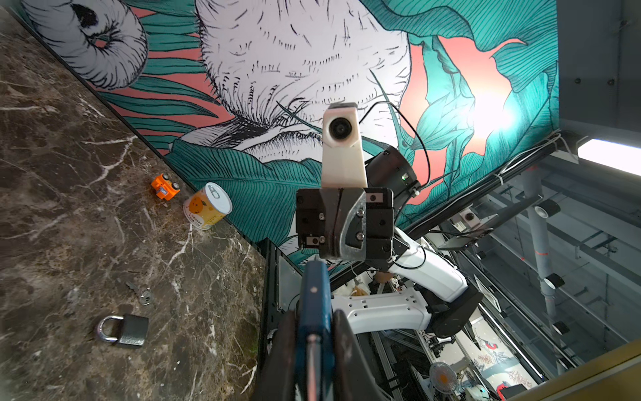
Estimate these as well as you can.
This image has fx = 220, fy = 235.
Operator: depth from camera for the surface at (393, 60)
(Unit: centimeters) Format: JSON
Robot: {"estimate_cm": 54.2}
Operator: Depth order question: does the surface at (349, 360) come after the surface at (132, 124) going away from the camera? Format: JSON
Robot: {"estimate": false}
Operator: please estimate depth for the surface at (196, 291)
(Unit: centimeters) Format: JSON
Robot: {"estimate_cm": 38.7}
